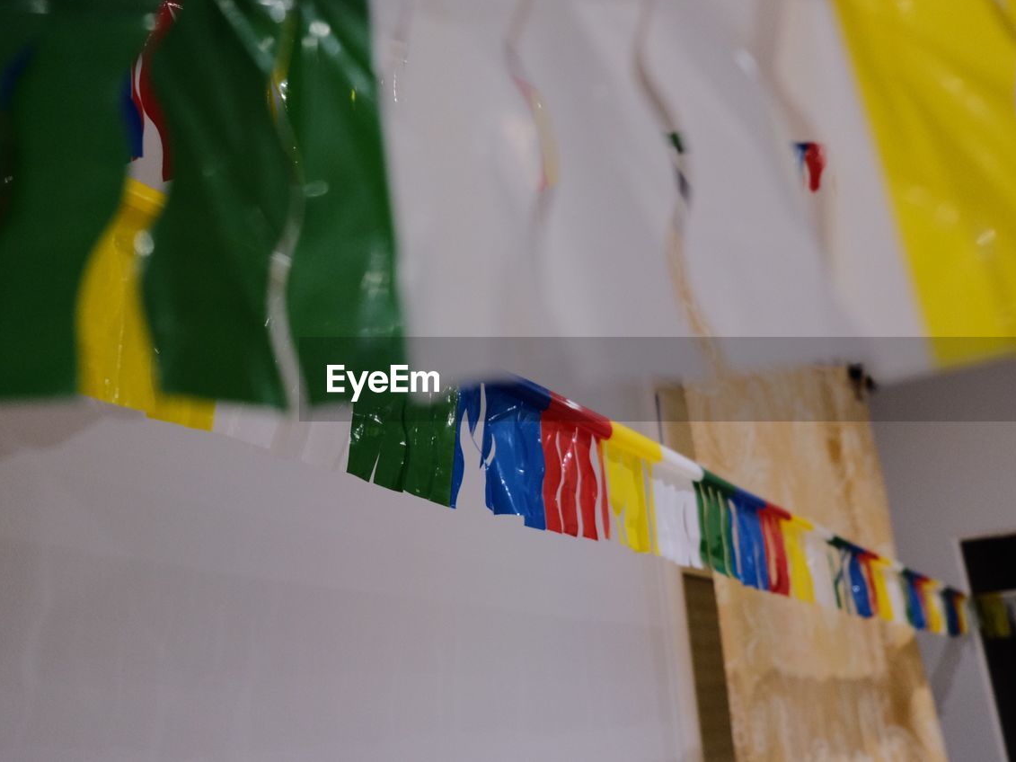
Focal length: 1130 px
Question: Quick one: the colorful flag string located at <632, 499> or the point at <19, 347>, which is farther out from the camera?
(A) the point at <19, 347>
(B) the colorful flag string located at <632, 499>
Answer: B

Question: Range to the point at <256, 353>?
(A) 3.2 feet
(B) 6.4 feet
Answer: B

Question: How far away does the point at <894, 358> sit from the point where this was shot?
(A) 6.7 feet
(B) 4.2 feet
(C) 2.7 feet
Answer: A

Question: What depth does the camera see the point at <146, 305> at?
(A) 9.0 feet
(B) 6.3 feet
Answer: B

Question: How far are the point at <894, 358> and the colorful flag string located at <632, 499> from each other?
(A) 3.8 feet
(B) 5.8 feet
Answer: B

